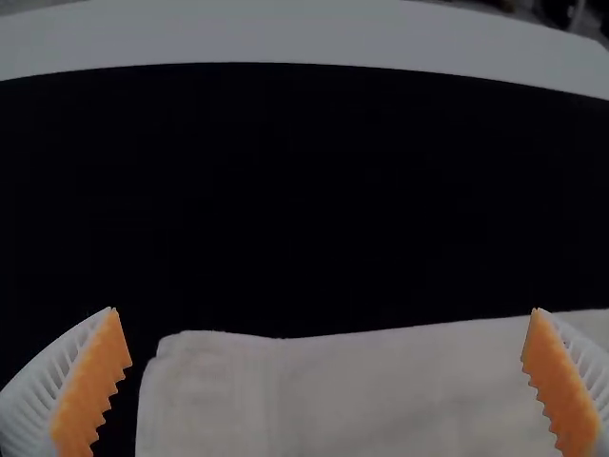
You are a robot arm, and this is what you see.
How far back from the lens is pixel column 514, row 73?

roughly 68.3 cm

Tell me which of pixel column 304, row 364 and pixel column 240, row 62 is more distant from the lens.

pixel column 240, row 62

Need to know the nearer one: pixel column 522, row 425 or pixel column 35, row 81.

pixel column 522, row 425

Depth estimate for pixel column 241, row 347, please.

roughly 33.2 cm

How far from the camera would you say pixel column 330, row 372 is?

roughly 33.3 cm

